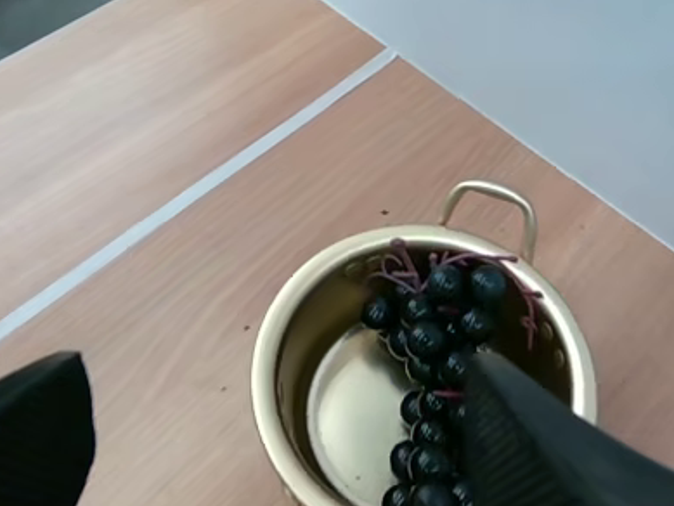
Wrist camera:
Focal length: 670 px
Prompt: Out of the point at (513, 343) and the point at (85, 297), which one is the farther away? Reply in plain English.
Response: The point at (85, 297) sits farther back.

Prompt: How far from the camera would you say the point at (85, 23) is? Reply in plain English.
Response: Its depth is about 56 cm.

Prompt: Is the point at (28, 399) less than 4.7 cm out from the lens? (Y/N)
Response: N

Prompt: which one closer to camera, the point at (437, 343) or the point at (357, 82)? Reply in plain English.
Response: The point at (437, 343) is nearer.

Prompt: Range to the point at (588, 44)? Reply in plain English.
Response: 38 cm from the camera.

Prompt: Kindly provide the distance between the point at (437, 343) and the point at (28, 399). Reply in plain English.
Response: It comes to 26 cm.

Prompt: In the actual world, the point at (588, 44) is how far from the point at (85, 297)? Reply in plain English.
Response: Straight line: 35 cm.

